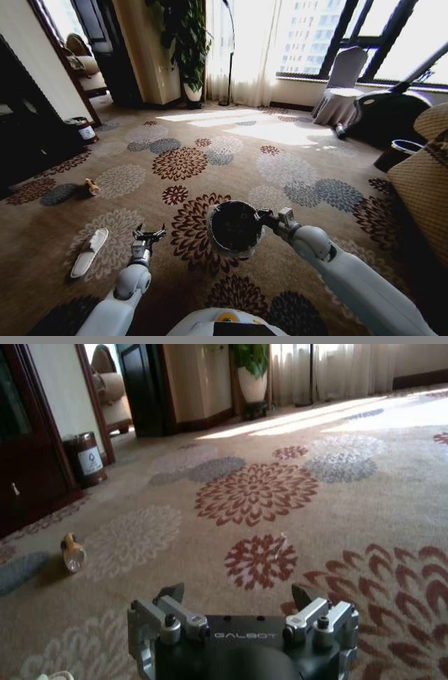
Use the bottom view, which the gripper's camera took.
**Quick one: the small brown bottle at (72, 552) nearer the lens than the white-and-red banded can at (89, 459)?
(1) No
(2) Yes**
(2) Yes

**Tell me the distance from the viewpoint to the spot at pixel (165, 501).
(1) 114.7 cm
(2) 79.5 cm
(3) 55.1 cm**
(1) 114.7 cm

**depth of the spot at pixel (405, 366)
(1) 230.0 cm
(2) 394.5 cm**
(1) 230.0 cm

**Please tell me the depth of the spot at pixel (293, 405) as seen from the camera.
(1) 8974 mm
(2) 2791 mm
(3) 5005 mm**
(2) 2791 mm

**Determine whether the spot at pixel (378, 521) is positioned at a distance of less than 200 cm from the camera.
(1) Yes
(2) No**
(1) Yes

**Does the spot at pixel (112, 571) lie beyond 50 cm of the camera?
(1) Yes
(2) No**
(1) Yes

